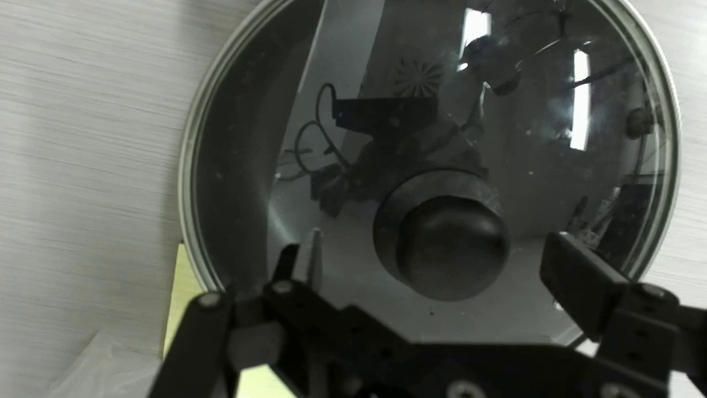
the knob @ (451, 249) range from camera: 164 millimetres
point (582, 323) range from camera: 135 millimetres
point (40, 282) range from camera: 355 millimetres
